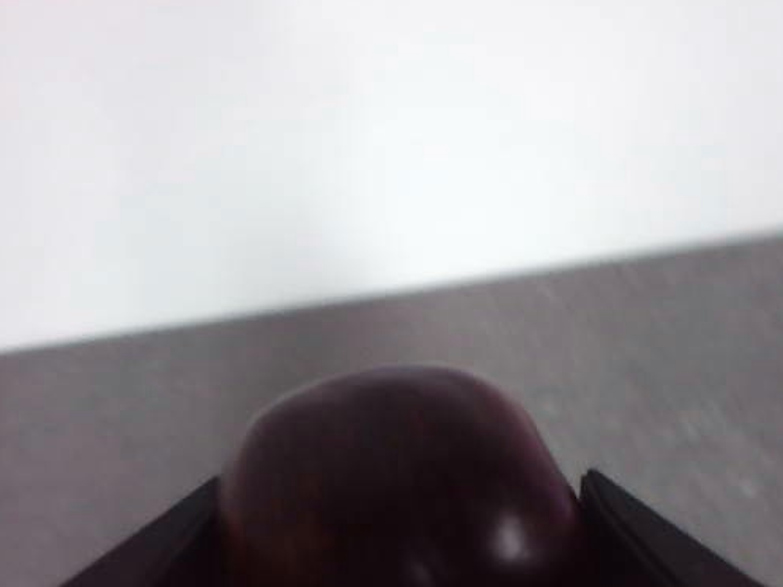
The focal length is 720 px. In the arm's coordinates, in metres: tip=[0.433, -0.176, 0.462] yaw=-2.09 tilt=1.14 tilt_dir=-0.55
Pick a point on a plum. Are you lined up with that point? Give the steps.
Plum: pixel (406, 535)
Spot straight below the gripper: (415, 495)
Offset right in the picture: about -0.003 m
Offset up in the picture: about -0.023 m
Picture right, in the arm's axes = (cos(yaw), sin(yaw)) = (cos(-2.09), sin(-2.09)) = (-0.496, -0.868)
Picture up, in the arm's axes = (-sin(yaw), cos(yaw)) = (0.868, -0.496)
Move = offset right * picture right + offset up * picture up = -0.003 * (-0.496, -0.868) + (-0.023) * (0.868, -0.496) = (-0.018, 0.014) m
New position = tip + move = (0.433, -0.176) + (-0.018, 0.014) = (0.415, -0.162) m
Length of the move = sqrt((-0.018)^2 + 0.014^2) = 0.023 m
Lined up (within 0.02 m)? 0.023 >= 0.02, so no
